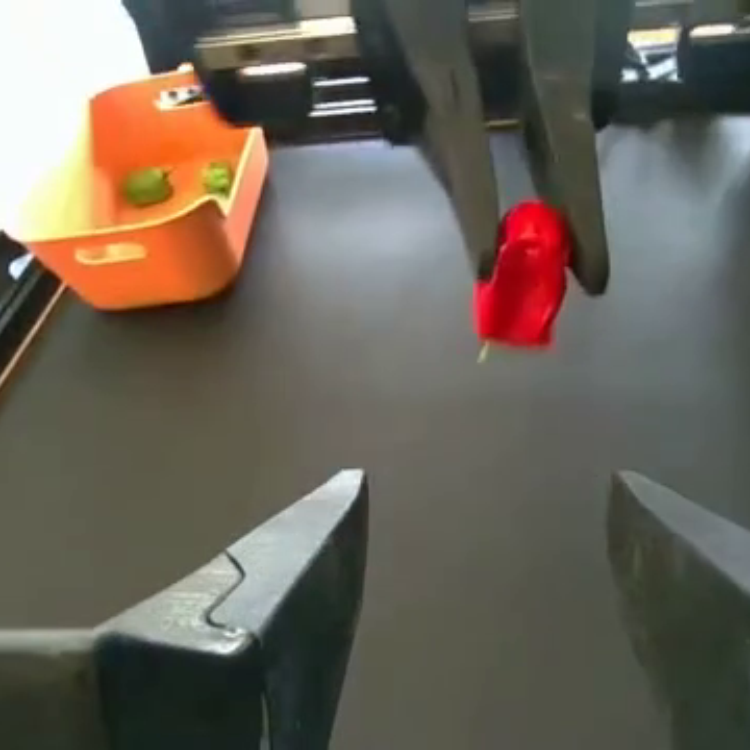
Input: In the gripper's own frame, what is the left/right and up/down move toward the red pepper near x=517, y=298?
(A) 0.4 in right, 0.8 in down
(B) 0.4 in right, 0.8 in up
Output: B
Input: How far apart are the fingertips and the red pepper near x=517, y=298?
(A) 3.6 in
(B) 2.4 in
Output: B
